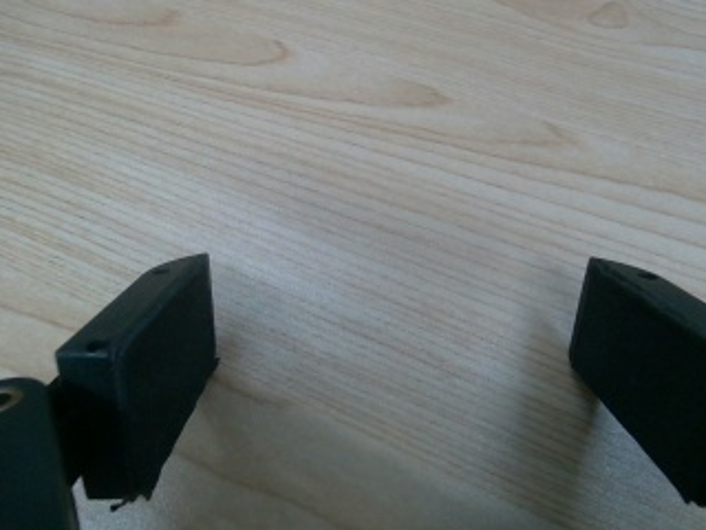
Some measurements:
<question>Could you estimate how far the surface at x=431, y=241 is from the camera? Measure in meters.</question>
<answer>Depth: 0.116 m.</answer>
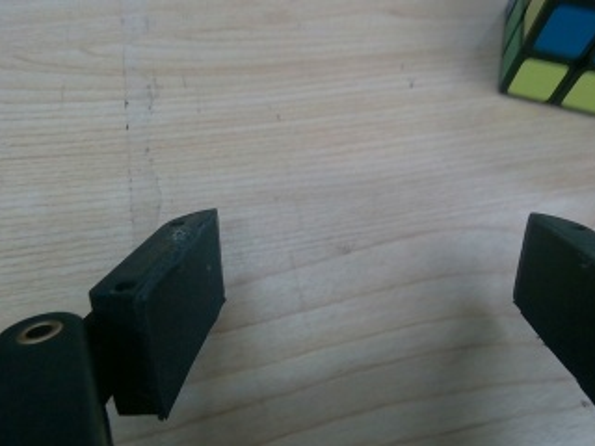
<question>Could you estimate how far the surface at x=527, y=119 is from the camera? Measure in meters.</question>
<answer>Depth: 0.133 m.</answer>
